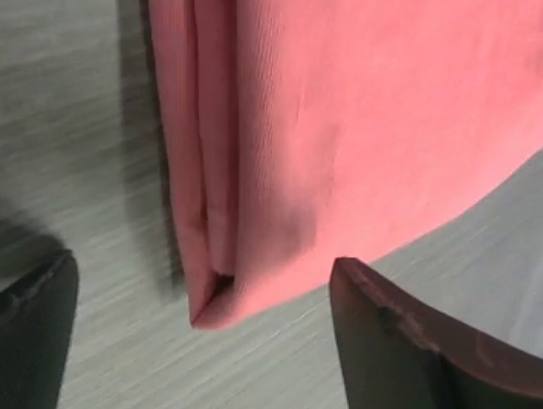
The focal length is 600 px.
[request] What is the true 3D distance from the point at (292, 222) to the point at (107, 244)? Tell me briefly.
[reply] My estimate is 0.048 metres.
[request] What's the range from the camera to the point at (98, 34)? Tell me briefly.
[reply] Depth: 0.124 metres.
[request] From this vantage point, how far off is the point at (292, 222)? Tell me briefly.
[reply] Roughly 0.157 metres.
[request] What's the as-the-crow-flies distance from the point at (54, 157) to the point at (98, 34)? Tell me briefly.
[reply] Somewhere around 0.029 metres.
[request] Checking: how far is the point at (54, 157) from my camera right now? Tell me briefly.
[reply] Close to 0.130 metres.
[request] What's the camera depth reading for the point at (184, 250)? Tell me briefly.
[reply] I'd estimate 0.165 metres.
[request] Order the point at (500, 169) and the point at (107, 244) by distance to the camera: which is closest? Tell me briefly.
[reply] Should be the point at (107, 244).
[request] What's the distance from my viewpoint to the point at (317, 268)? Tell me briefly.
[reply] Close to 0.174 metres.
